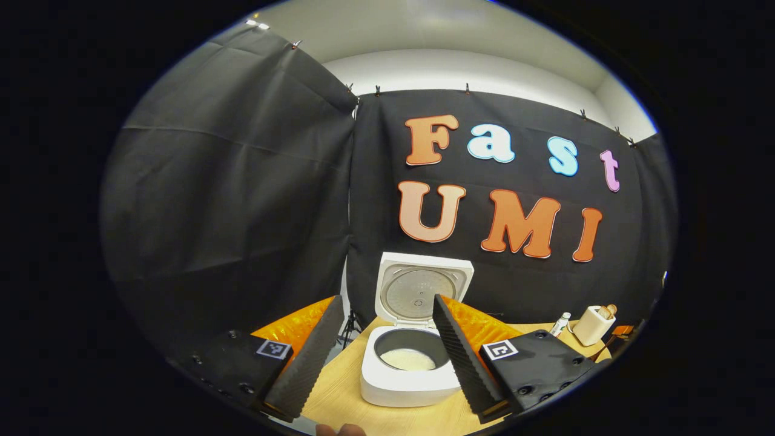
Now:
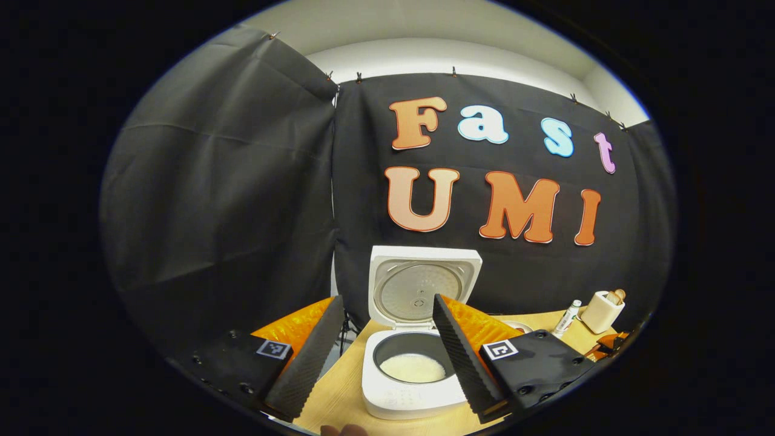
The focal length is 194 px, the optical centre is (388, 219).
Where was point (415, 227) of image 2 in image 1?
[423, 238]
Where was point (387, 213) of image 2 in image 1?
[398, 223]
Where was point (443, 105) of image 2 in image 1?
[455, 123]
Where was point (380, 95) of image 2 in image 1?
[397, 110]
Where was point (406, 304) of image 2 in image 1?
[407, 303]
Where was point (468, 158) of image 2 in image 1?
[475, 176]
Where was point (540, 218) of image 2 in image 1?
[540, 235]
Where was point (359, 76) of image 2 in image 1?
[378, 90]
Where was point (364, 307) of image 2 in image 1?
[369, 306]
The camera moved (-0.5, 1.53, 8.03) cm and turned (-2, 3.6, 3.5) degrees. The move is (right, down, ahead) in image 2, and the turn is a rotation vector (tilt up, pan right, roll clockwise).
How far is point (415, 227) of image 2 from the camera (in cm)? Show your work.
Match in image 1: (423, 238)
Lens distortion: small
Without the rotation = (423, 238) rotated by (2, -3.6, -3.5) degrees = (411, 229)
Parallax in x = 411 - 415 = -4 px, too small to triangulate
Depth: about 80.3 cm
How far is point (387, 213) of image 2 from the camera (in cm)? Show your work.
Match in image 1: (398, 223)
Lens distortion: small
Without the rotation = (398, 223) rotated by (2, -3.6, -3.5) degrees = (386, 216)
Parallax in y = 216 - 213 = 3 px, too small to triangulate
Depth: about 84.8 cm
